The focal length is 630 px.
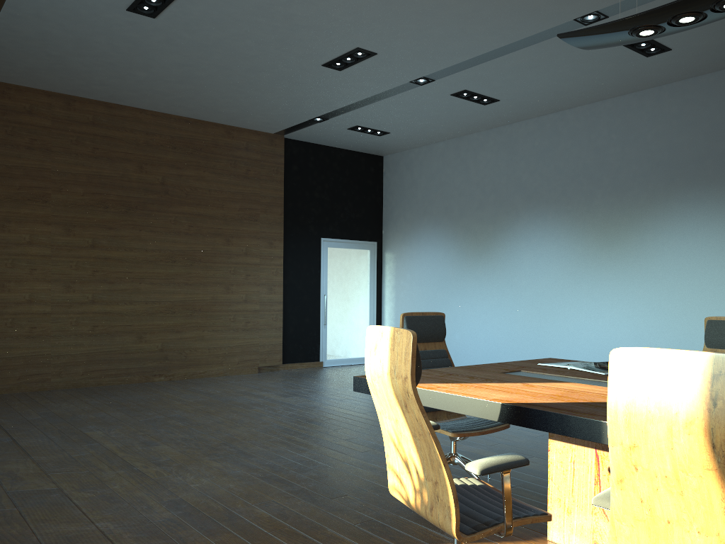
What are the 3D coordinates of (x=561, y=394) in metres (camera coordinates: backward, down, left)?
(-2.85, 0.42, -0.90)

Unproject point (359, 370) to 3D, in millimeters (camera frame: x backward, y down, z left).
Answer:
(-10094, 1123, 51)

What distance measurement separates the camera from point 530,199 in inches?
346

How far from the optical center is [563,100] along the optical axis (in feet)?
26.1

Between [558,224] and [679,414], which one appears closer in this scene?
[679,414]

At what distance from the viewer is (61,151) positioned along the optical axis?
7869 mm

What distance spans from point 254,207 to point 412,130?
2.66 m

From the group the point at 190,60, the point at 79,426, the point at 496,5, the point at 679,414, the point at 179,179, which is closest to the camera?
the point at 679,414

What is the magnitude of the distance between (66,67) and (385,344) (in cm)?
632

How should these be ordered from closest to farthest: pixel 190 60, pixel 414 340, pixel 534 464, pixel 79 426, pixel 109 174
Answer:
pixel 414 340, pixel 534 464, pixel 79 426, pixel 190 60, pixel 109 174

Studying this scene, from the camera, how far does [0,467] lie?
4391 millimetres

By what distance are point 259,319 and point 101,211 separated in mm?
2757

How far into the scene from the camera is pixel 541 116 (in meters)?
8.65

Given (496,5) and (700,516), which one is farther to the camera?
(496,5)

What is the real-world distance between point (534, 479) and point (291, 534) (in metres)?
1.83

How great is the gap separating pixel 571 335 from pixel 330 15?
5.04 m

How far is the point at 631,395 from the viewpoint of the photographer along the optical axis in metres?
1.55

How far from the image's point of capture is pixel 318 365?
10437 millimetres

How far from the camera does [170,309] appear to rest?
8779mm

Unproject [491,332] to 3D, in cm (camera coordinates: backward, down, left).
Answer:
(-934, 47, -191)

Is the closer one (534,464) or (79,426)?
(534,464)

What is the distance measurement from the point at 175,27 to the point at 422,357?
4.00 m

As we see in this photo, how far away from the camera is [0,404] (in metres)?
6.79
